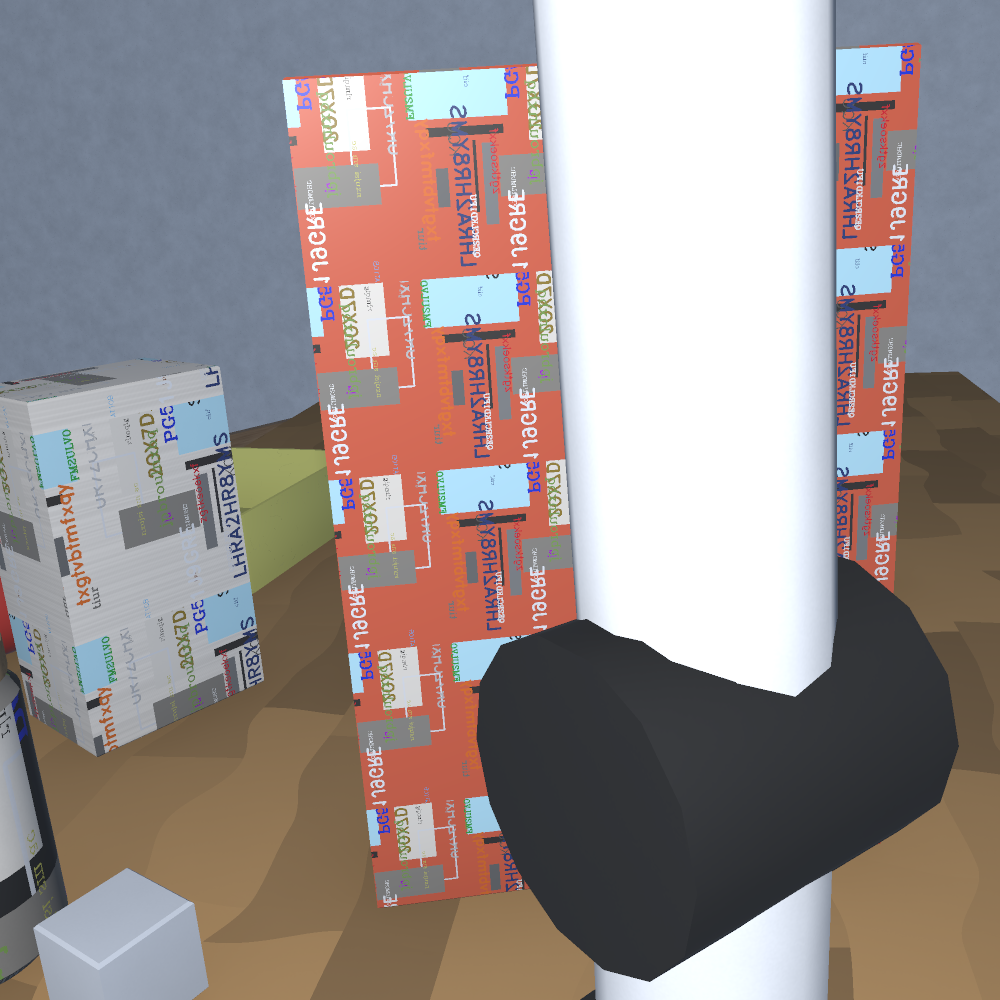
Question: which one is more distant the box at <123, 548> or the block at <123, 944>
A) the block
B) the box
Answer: B

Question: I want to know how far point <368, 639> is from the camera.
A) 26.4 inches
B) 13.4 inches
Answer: B

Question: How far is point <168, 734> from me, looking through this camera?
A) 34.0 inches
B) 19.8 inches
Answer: B

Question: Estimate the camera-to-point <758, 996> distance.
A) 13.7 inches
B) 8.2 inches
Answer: B

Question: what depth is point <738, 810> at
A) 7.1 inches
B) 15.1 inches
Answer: A

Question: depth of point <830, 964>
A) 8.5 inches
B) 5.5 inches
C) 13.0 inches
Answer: C

